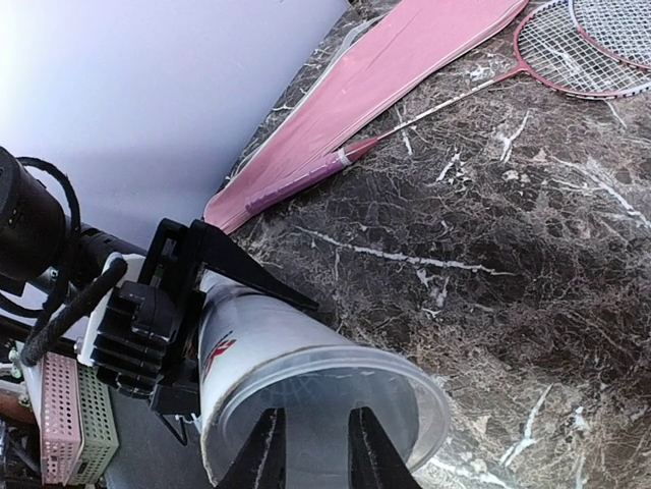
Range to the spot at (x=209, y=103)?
61.6 cm.
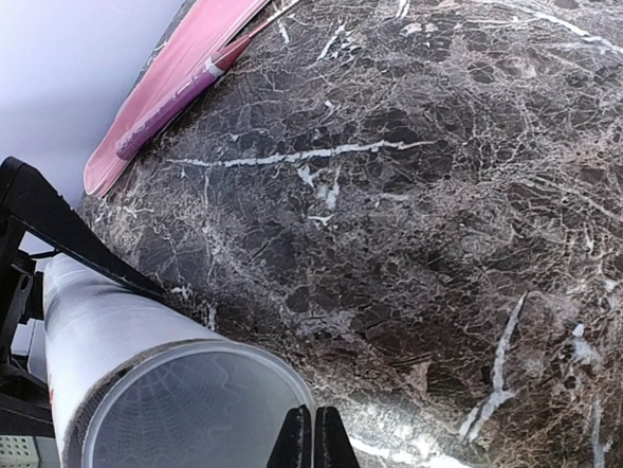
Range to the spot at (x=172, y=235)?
31.2 cm.
